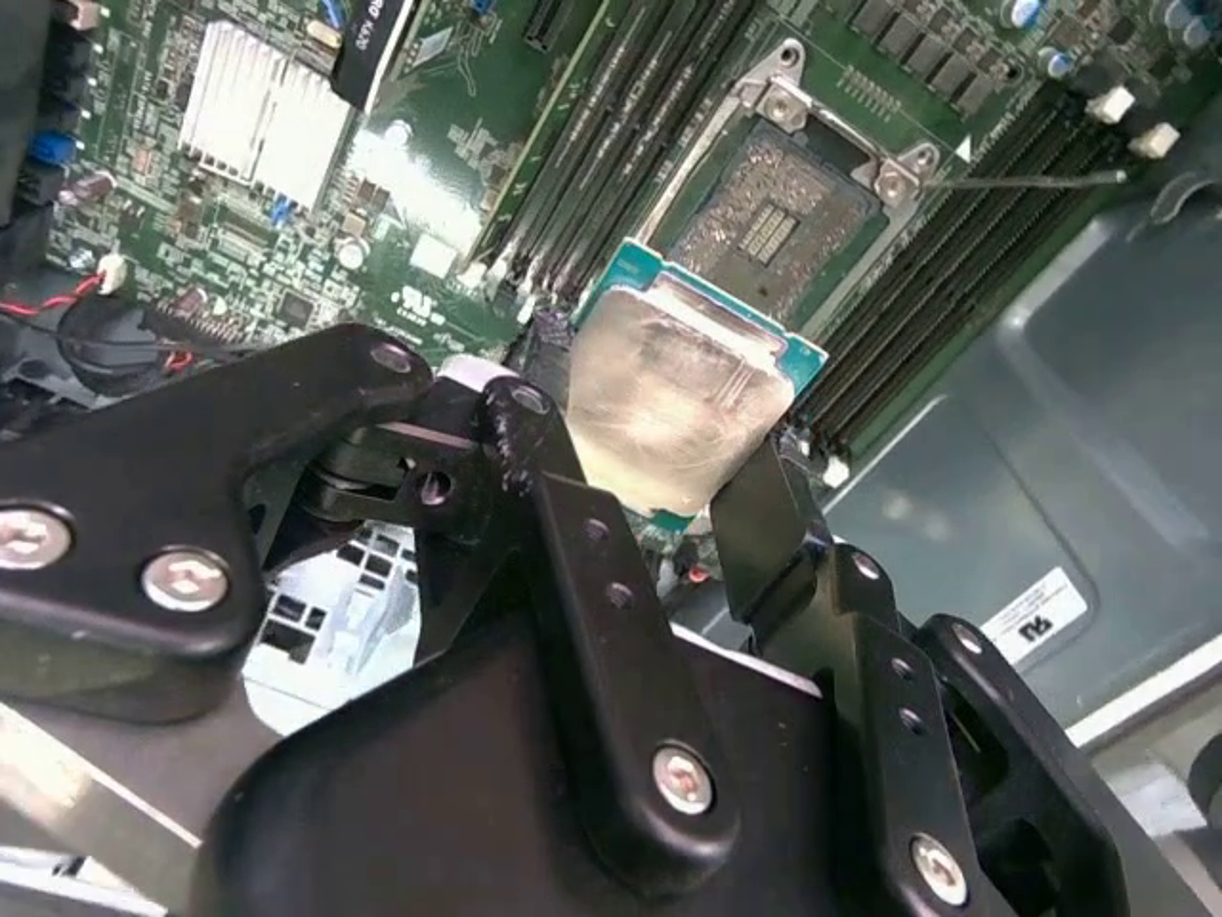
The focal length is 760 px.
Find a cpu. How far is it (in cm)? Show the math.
Pixel: (673, 383)
Endpoints: (573, 337), (755, 445)
Apparent size = sqrt((755 - 573)^2 + (445 - 337)^2) = 212 px
Actual size: about 4.2 cm
Distance from the camera = focal length * actual size / apparent size = 760 * 4.2 / 212 = 15.1 cm
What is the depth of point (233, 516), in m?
0.068
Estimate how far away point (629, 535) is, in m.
0.089
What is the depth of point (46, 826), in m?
0.056
